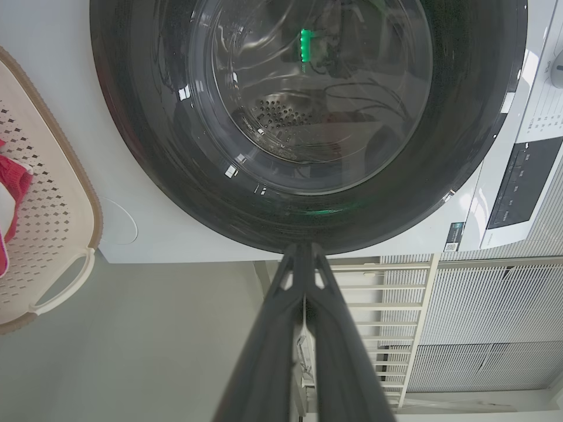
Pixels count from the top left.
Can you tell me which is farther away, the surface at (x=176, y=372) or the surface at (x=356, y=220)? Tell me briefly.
The surface at (x=176, y=372) lies farther out.
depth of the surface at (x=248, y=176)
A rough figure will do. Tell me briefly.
Estimated at 41 cm.
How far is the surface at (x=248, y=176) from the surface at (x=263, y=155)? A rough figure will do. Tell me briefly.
Around 4 cm.
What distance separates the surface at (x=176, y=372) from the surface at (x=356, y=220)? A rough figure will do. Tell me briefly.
Just about 72 cm.
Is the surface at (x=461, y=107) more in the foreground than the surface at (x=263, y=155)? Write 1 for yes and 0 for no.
1
